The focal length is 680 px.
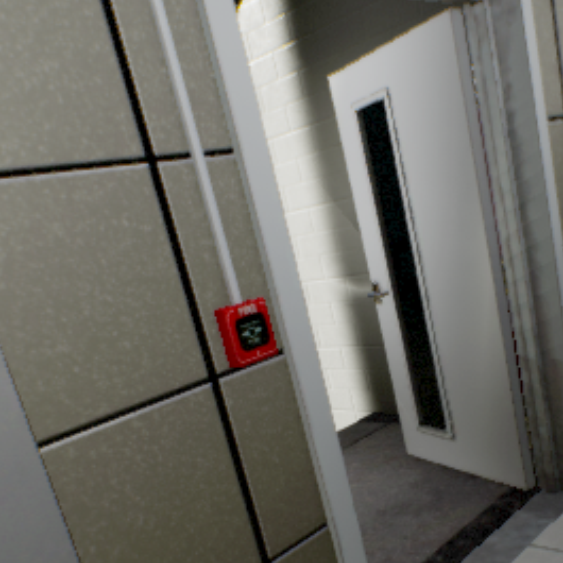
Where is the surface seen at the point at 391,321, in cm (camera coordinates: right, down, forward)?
(61, 23, 366)

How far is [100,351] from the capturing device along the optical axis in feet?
4.87

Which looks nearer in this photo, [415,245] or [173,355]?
[173,355]

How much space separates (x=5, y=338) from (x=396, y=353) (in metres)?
2.60

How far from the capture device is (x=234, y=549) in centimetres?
163

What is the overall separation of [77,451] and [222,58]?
3.12 ft

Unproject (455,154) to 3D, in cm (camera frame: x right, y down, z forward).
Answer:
(75, -52, 294)

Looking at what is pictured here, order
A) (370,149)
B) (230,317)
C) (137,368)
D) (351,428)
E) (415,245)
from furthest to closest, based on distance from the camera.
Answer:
(351,428) > (370,149) > (415,245) > (230,317) > (137,368)

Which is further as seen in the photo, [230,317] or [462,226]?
[462,226]

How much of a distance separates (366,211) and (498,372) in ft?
3.78

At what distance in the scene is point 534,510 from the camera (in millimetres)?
2752

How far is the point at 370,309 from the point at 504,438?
1.78m

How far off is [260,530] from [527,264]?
1.73 m

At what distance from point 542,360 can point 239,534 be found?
175cm

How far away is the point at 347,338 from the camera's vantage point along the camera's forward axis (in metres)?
4.90

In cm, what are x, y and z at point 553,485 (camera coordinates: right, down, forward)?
(125, 93, 287)

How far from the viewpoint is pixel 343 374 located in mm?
5014

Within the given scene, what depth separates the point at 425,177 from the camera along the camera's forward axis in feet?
10.3

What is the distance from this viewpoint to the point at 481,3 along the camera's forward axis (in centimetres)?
274

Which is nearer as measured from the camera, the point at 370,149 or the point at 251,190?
the point at 251,190

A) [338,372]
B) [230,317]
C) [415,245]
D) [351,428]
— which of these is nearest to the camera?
[230,317]

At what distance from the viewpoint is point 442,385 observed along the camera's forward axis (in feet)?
11.0

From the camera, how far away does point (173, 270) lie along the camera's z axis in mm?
1616
